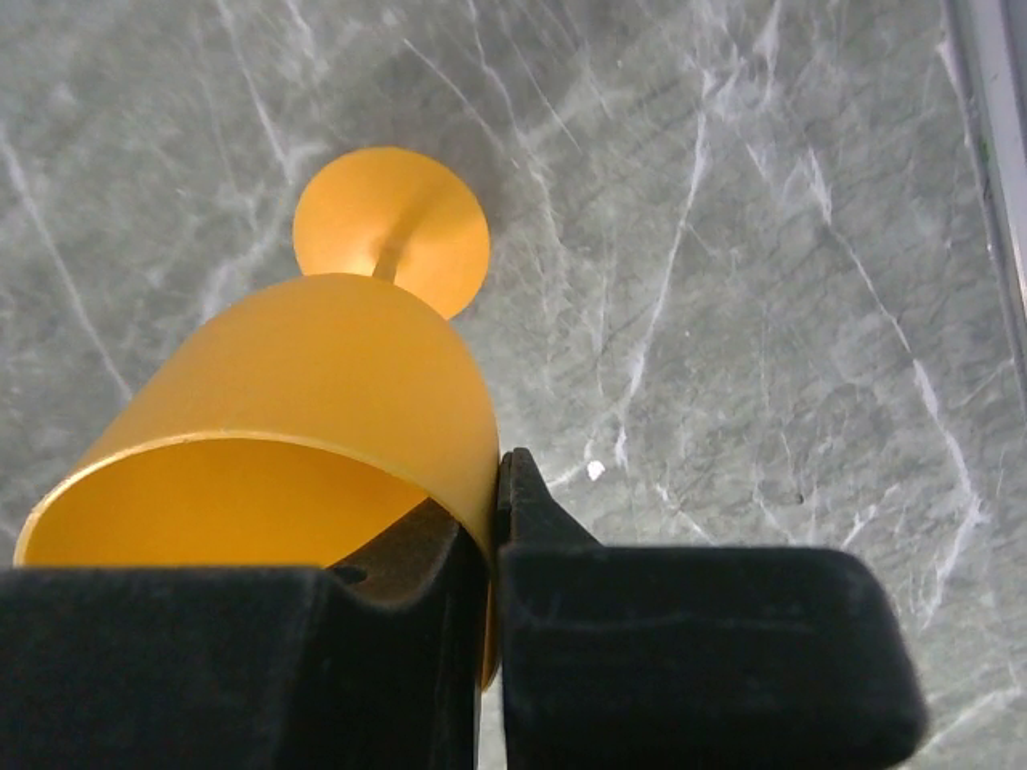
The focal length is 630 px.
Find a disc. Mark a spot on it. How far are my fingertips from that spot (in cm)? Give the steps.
Where the fingertips would meet: at (512, 451), depth ≈ 14.9 cm
Disc: at (387, 215), depth ≈ 23.1 cm
Ahead = object depth − fingertip depth = 23.1 − 14.9 = 8.2 cm
Right of the fingertips ≈ -4.7 cm
Down from the fingertips ≈ -7.7 cm
Straight-line distance = √(ahead² + right² + down²) = √(8.2² + (-4.7)² + (-7.7)²) = 12.2 cm
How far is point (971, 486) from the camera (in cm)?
31.0
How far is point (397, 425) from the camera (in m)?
0.105
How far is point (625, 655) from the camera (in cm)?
3.1
